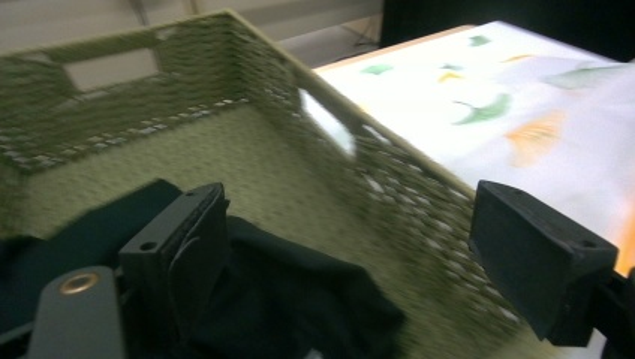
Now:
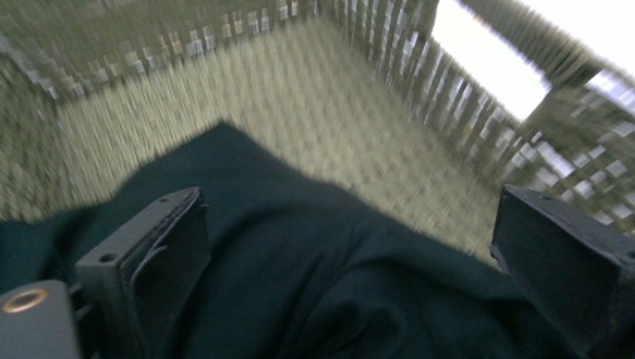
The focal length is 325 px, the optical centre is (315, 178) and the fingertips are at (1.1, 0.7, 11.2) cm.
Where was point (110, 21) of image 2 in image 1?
[80, 114]
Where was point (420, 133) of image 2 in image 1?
[313, 184]
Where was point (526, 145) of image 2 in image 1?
[360, 178]
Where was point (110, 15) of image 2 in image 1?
[79, 110]
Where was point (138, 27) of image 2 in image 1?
[101, 120]
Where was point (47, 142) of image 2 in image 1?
[11, 202]
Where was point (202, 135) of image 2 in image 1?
[144, 189]
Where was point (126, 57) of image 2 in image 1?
[89, 140]
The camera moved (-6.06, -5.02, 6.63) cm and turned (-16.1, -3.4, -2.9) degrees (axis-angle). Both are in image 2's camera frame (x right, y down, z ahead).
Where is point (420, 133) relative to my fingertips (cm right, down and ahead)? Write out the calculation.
In image 1: (313, 184)
Lens distortion: small
Corrected for the turn = (313, 184) rotated by (16.1, 3.4, 2.9) degrees = (335, 91)
Parallax in x = 335 - 420 = -85 px
Pixels from centre = 335 - 315 = 20 px
Depth = (focal length * move right - pixels from centre * move ahead) / parallax = (325 * (-6.06) - 20 * 6.63) / (-85) = (-1969.5 - 132.6) / (-85) = -2102.1 / (-85) = 24.7 cm
Right of the camera = (x - centre x) * depth / focal length = (420 - 315) * 24.7 / 325 = 8.0 cm
Down from the camera = (y - centre y) * depth / focal length = (133 - 178) * 24.7 / 325 = -3.4 cm
From the fingertips = (right, down, depth) - fingertips = (8.0, -3.4, 24.7) - (1.1, 0.7, 11.2) = (6.9, -4.1, 13.5) cm
Is that point where the fingertips would close? no
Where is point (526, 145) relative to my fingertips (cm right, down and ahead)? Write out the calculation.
In image 1: (360, 178)
Lens distortion: small
Corrected for the turn = (360, 178) rotated by (16.1, 3.4, 2.9) degrees = (385, 87)
Parallax in x = 385 - 526 = -141 px
Pixels from centre = 385 - 315 = 70 px
Depth = (focal length * move right - pixels from centre * move ahead) / parallax = (325 * (-6.06) - 70 * 6.63) / (-141) = (-1969.5 - 464.1) / (-141) = -2433.6 / (-141) = 17.3 cm
Right of the camera = (x - centre x) * depth / focal length = (526 - 315) * 17.3 / 325 = 11.2 cm
Down from the camera = (y - centre y) * depth / focal length = (145 - 178) * 17.3 / 325 = -1.8 cm
From the fingertips = (right, down, depth) - fingertips = (11.2, -1.8, 17.3) - (1.1, 0.7, 11.2) = (10.1, -2.5, 6.1) cm
Is that point where the fingertips would close? no
